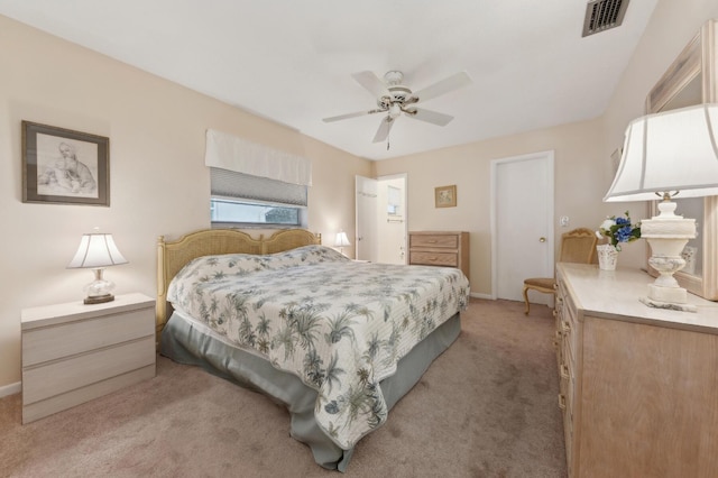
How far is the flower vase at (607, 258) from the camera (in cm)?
193.7
